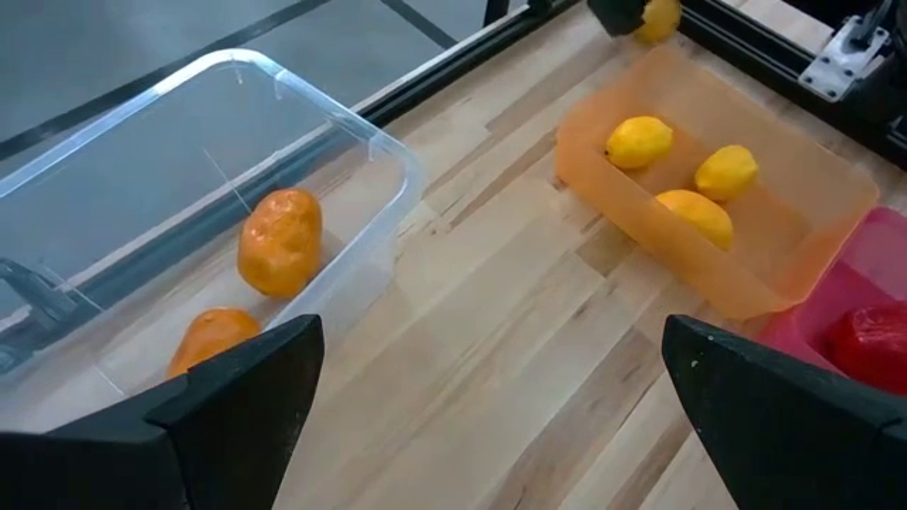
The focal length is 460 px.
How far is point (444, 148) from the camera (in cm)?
48.5
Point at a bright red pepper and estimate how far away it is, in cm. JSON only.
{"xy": [868, 337], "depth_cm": 33.8}
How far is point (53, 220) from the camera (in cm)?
30.0
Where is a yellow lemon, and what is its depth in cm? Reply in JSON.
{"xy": [685, 203], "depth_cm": 41.4}
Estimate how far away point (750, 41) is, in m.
0.597
